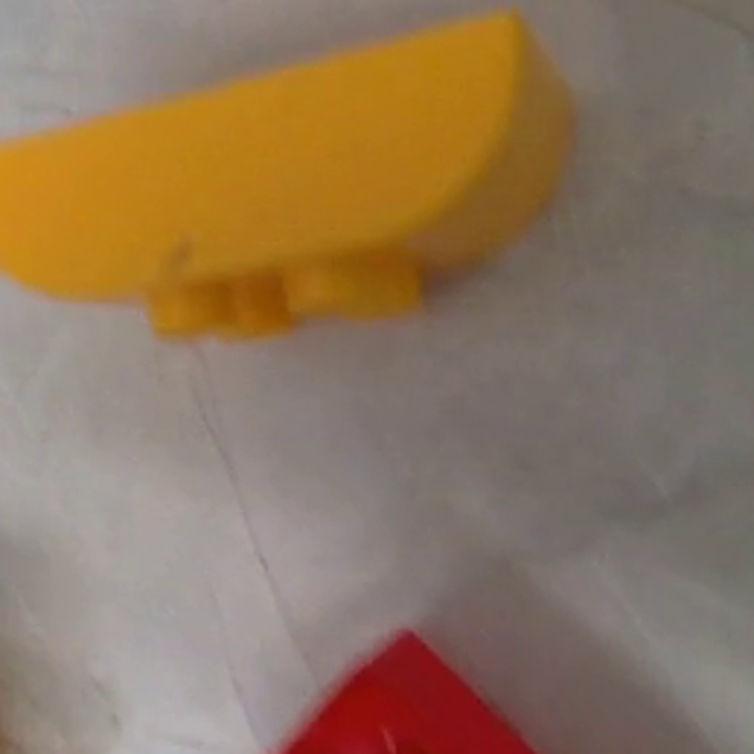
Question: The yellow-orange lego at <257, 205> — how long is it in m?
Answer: Around 0.062 m

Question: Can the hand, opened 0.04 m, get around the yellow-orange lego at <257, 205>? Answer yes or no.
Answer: Yes

